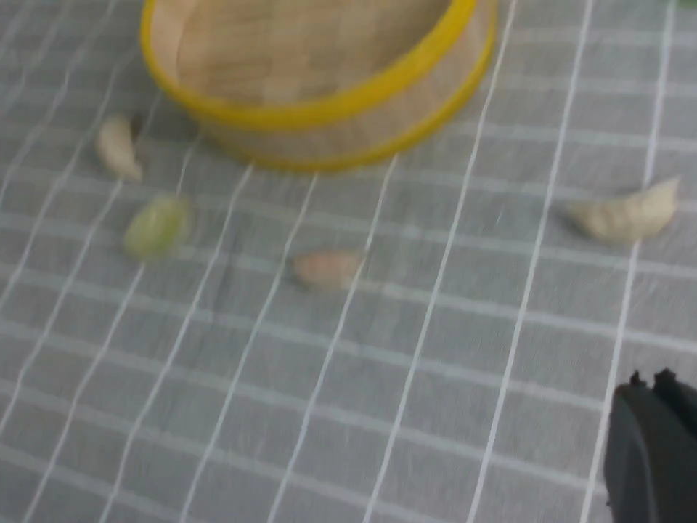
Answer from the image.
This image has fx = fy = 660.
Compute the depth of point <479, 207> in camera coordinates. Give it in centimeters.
Around 37.1cm.
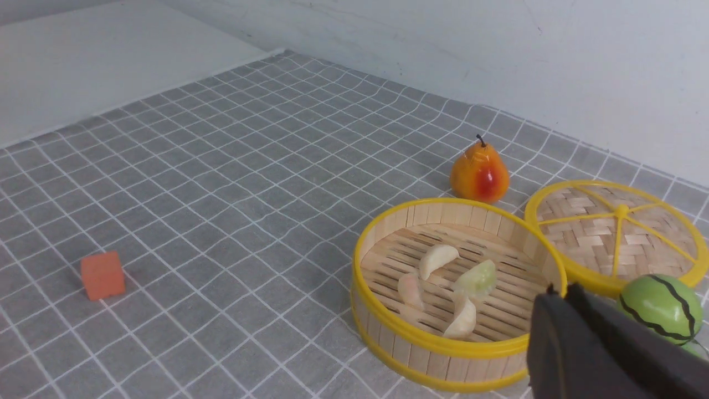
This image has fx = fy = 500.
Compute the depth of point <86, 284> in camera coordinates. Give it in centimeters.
Around 54.3cm.
